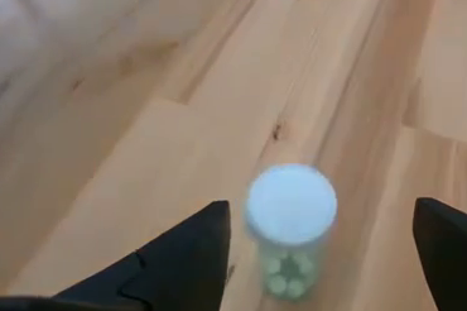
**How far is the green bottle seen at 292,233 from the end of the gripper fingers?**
About 0.011 meters from the green bottle seen at 292,233.

